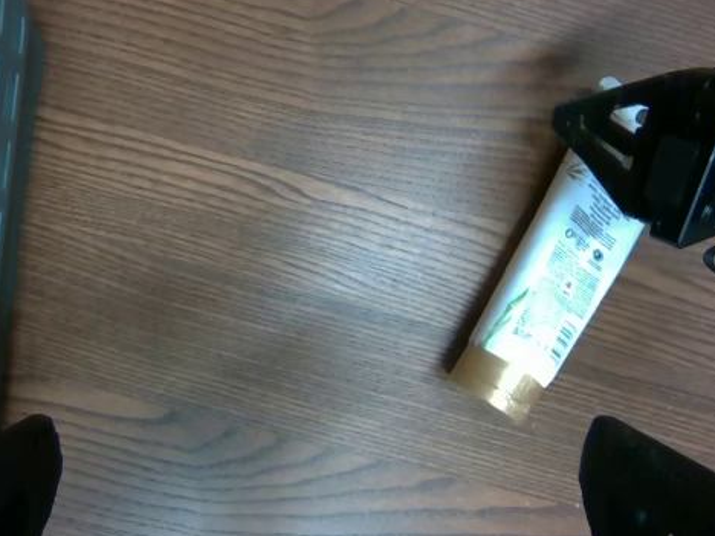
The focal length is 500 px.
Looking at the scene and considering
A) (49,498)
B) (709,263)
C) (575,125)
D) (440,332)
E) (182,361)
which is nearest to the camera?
(49,498)

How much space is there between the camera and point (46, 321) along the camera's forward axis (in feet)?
0.947

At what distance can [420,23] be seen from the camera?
1.051 feet

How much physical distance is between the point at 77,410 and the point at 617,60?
1.350 ft

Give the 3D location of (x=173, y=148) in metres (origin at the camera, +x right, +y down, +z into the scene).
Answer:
(-0.115, -0.074, 0.299)

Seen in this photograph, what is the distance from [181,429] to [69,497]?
0.081 metres

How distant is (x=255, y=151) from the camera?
306 millimetres

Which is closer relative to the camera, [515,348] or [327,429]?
[515,348]

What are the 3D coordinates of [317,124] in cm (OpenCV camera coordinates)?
(-2.6, -9.0, 31.1)

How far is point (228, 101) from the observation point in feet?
0.997

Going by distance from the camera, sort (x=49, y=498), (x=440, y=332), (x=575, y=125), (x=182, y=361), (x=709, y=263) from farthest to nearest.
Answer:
(x=709, y=263) → (x=440, y=332) → (x=182, y=361) → (x=575, y=125) → (x=49, y=498)

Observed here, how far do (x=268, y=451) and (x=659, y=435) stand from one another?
0.254m

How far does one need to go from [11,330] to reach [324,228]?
8.03 inches

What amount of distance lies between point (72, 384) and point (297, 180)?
0.617 ft

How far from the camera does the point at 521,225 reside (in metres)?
0.328

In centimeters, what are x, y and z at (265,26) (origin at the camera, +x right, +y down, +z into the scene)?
(-5.9, -15.2, 30.7)

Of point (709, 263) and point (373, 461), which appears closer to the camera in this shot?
point (373, 461)

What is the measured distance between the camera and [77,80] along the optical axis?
0.957ft

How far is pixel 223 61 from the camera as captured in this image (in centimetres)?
30.4

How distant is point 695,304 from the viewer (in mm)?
343

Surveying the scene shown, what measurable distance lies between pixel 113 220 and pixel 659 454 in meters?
0.297

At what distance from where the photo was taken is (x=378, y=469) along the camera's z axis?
31.5cm
